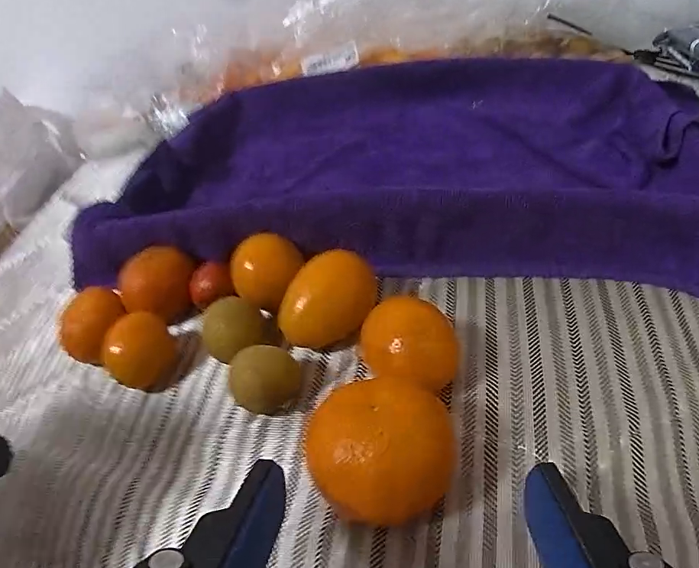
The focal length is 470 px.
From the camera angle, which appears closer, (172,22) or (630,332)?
(630,332)

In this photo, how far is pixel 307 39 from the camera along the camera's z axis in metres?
0.42

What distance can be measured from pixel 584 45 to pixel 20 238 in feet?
1.86

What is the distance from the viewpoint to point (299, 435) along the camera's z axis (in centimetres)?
15.5

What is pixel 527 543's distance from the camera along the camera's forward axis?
4.25 inches

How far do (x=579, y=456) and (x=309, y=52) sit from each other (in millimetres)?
424

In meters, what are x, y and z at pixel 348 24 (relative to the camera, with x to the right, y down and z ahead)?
(-0.007, -0.255, 0.412)

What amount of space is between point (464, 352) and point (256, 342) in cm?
7.9

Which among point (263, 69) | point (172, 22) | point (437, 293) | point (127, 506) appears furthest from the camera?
point (172, 22)

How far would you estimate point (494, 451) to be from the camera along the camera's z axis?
0.13 m

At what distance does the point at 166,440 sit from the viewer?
166 millimetres

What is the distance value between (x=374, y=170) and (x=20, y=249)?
0.35m

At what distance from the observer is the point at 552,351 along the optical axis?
0.513 feet

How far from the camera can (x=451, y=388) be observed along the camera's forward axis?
155 mm

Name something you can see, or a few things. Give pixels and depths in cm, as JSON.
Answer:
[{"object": "purple towel", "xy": [472, 164], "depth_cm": 25.6}]

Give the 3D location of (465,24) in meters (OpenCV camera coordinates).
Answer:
(0.096, -0.239, 0.371)

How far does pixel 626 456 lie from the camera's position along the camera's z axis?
0.12 metres

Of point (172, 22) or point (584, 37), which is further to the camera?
point (172, 22)
